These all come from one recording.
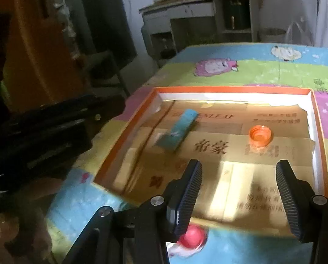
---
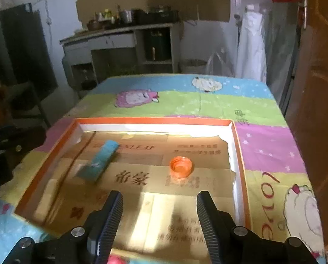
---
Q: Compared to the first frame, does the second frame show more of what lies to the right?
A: Yes
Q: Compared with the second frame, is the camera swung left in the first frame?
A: Yes
